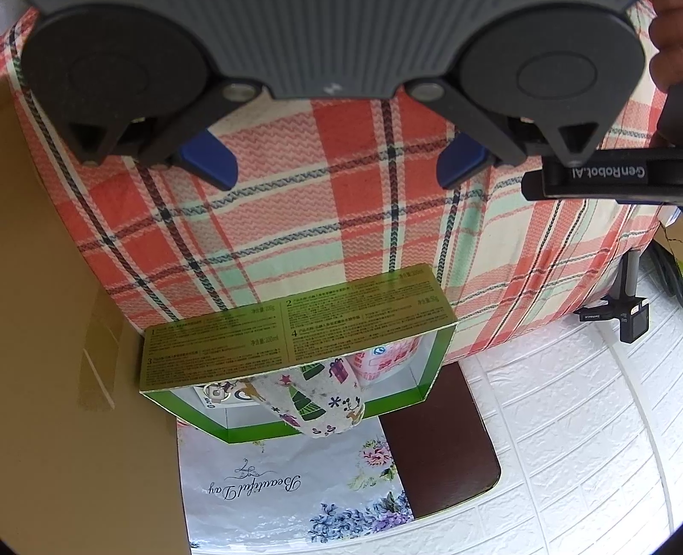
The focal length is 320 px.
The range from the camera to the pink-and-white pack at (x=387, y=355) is 26.0cm.
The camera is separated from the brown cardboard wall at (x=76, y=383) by 14.3cm.
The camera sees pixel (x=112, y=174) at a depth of 15.0cm.
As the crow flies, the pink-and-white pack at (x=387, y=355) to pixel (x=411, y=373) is 17.1cm.
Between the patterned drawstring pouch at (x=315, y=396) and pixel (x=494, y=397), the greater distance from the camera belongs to pixel (x=494, y=397).
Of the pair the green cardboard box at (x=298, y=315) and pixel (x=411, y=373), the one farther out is pixel (x=411, y=373).
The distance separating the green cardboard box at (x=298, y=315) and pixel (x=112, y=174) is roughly 17.4cm.
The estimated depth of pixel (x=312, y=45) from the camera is 4.4cm.
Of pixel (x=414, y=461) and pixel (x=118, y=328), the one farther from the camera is pixel (x=414, y=461).
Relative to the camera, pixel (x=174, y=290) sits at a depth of 23.5cm.
